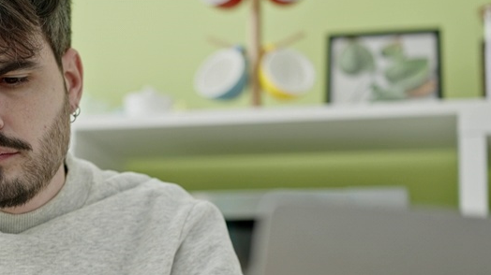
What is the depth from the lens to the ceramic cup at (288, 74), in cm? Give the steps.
Edge pixels: (260, 74), (316, 74)
Real span across the line of sight ≈ 13.1 cm
Span in pixels = 316 - 260 = 56 px
Focal length ≈ 1080 px
Depth = focal length * real span / span in pixels = 1080 * 13.1 / 56 = 252.6 cm
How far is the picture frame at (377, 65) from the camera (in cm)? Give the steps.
Edge pixels: (326, 69), (441, 63)
Real span across the line of sight ≈ 26.7 cm
Span in pixels = sqrt((441 - 326)^2 + (69 - 63)^2) = 115 px
Depth = focal length * real span / span in pixels = 1080 * 26.7 / 115 = 250.7 cm
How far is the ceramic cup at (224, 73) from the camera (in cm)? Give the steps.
Edge pixels: (193, 76), (249, 76)
Real span across the line of sight ≈ 13.1 cm
Span in pixels = 249 - 193 = 56 px
Depth = focal length * real span / span in pixels = 1080 * 13.1 / 56 = 252.6 cm
